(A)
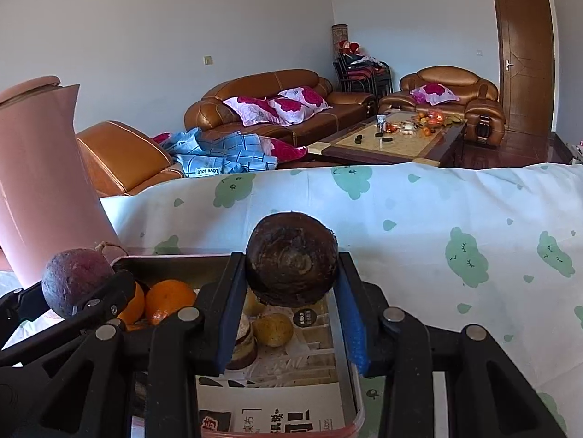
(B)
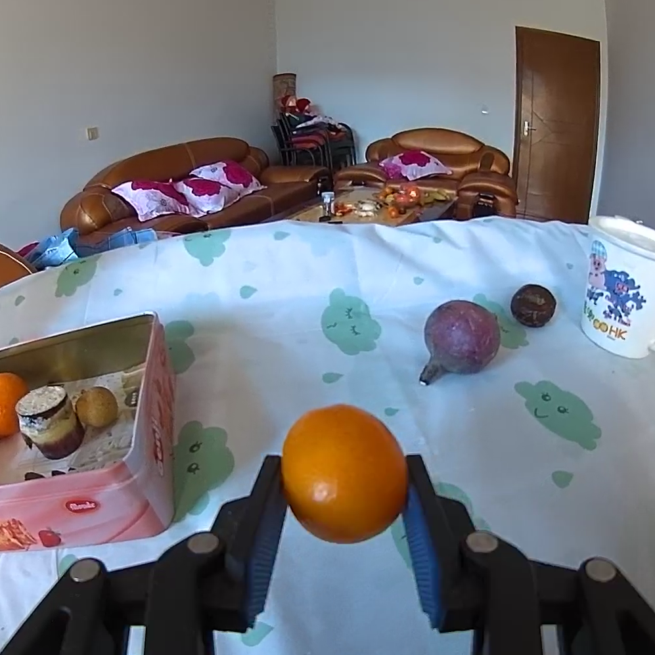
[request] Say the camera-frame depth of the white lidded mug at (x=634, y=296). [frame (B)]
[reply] 9.6 inches
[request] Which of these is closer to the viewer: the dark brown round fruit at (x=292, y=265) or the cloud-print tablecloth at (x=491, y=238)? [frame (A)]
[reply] the dark brown round fruit
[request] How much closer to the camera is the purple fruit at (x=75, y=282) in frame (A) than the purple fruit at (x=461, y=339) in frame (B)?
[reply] 4.9 inches
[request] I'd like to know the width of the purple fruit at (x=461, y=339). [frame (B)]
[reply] 1.9 inches
